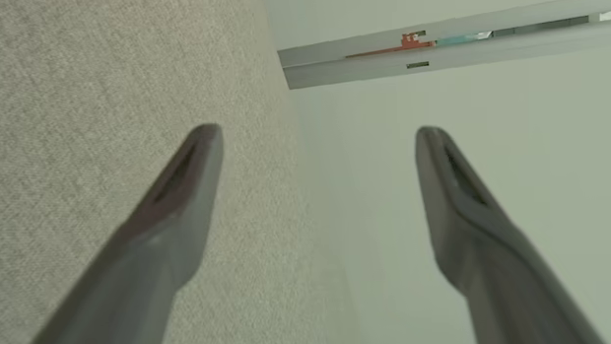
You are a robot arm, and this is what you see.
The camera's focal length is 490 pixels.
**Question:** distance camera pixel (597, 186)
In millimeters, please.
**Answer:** 755 mm from the camera.

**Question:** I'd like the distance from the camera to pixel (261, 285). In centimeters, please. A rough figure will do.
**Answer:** It's 34 cm away.

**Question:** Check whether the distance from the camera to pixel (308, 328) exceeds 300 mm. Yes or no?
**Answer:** Yes

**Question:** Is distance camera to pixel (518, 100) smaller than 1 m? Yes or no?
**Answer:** Yes

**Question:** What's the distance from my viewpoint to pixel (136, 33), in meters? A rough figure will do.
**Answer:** About 0.22 m from the camera.

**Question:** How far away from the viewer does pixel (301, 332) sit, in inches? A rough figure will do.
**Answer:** It's about 16 in away.

